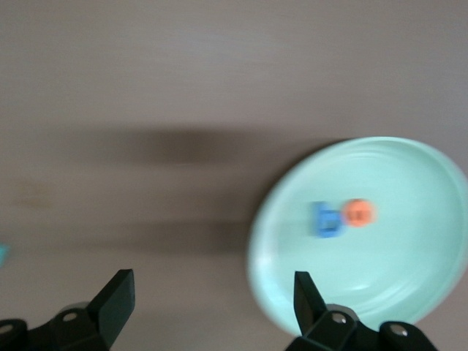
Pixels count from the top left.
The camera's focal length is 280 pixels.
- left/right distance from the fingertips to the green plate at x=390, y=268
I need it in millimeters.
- Right: 161 mm.
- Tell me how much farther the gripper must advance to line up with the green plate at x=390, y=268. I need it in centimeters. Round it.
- 10 cm.
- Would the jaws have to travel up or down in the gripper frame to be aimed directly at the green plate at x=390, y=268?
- Down.
